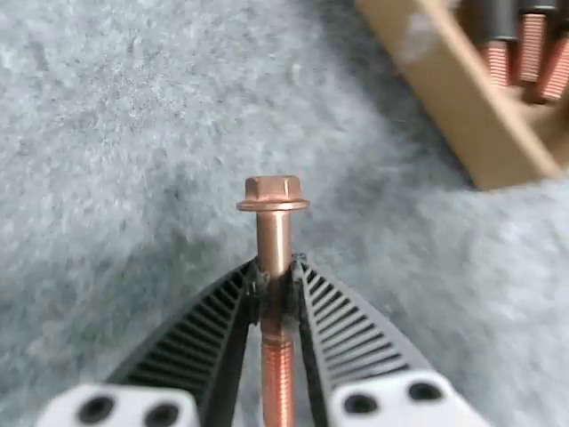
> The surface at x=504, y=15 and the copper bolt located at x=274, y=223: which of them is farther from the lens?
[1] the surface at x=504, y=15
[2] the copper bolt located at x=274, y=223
1
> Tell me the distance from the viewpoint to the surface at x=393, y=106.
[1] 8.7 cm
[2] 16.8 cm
2
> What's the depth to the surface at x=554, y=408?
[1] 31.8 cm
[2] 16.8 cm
2
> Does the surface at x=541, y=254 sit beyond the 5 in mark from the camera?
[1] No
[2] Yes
2
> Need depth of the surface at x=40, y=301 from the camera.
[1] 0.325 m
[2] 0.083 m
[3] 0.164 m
3
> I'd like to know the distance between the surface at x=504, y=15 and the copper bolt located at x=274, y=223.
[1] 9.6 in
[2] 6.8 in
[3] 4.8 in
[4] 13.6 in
3
